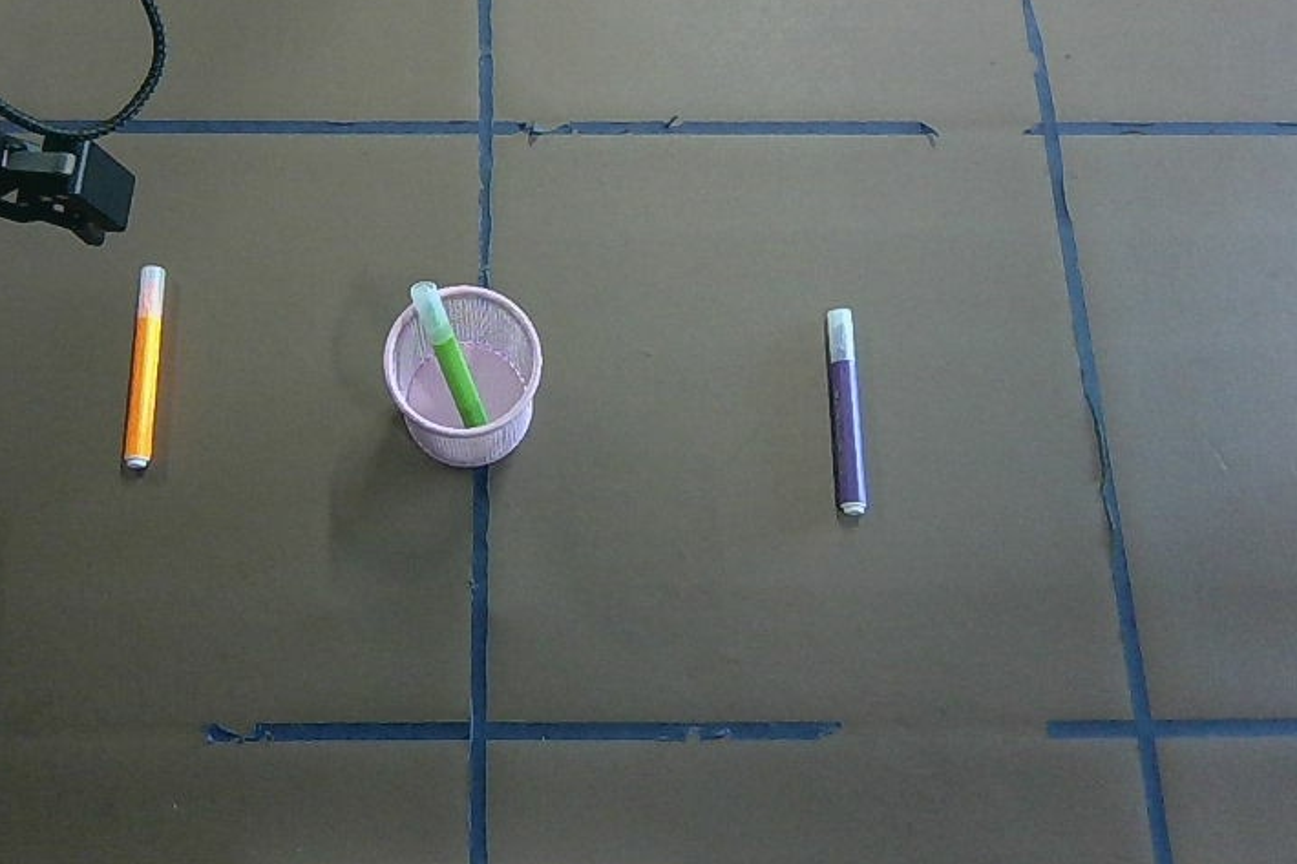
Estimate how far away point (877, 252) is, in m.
0.865
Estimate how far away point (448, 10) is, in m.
0.930
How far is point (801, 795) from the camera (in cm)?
74.7
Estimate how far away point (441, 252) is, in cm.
86.5
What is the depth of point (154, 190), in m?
0.879
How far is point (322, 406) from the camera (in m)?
0.827
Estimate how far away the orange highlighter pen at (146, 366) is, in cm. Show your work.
Opposite edges: (136, 469), (156, 263)
Real span ≈ 13.7 cm
Span in the image = √((156 − 136)² + (469 − 263)²) = 207 px
Focal length ≈ 1280 px
Depth = focal length × real span / span in the image = 1280 × 13.7 / 207 = 84.7 cm
